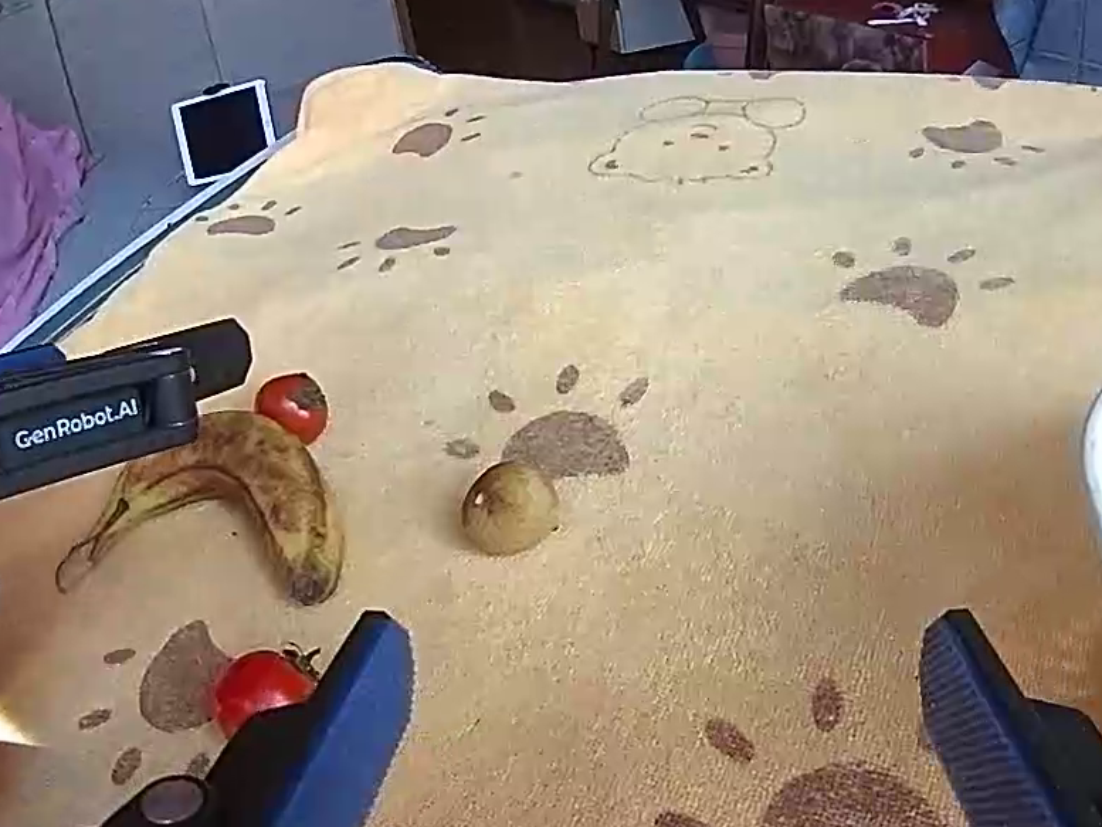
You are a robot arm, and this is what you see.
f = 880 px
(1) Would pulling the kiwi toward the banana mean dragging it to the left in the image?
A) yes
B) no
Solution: A
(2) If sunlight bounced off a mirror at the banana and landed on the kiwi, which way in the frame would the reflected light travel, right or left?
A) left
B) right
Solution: B
